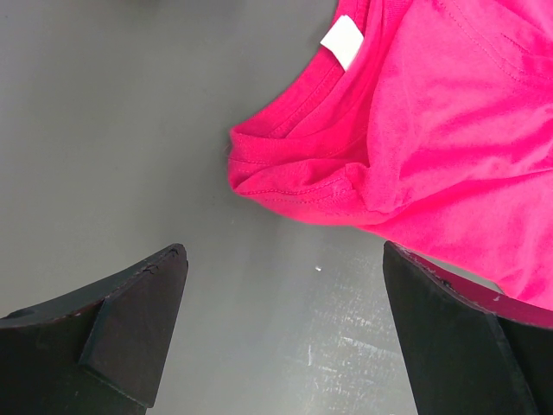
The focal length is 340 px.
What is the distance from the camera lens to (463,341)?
81mm

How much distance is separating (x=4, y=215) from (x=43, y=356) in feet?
0.661

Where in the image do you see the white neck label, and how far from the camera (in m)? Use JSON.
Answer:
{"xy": [343, 41], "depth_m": 0.226}

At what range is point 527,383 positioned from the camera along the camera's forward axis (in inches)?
2.41

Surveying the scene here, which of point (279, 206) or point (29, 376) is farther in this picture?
point (279, 206)

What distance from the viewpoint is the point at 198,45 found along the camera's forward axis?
230mm

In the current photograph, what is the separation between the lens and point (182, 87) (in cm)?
22.9

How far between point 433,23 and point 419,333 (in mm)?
238

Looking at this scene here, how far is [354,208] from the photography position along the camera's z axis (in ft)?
0.656

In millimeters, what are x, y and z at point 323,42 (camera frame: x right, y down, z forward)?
(29, -110, 224)

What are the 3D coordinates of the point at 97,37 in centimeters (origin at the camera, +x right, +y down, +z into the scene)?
(-12.2, -11.4, 22.2)

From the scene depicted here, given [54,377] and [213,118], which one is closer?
[54,377]

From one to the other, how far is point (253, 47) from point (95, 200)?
0.490ft

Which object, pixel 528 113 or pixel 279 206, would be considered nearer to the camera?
pixel 279 206

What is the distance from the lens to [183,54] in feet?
0.752

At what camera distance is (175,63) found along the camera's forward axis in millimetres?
228

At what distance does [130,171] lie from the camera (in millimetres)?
223

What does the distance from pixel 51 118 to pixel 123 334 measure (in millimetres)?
189
